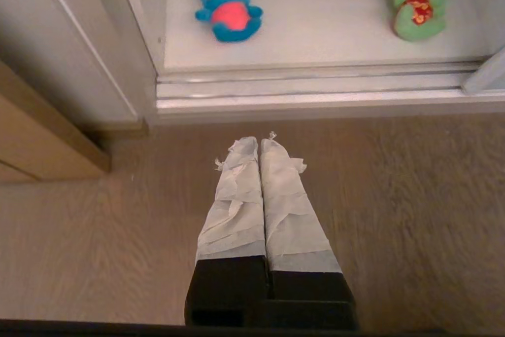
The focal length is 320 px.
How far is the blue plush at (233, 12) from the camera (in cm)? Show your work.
True size ≈ 15.1 cm
Opposite edges: (196, 12), (262, 12)
Apparent size = 262 - 196 = 66 px
Depth = focal length · true size / apparent size = 320 · 15.1 / 66 = 73.2 cm
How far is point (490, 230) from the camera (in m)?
0.690
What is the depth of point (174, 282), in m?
0.672
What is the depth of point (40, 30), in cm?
44.3
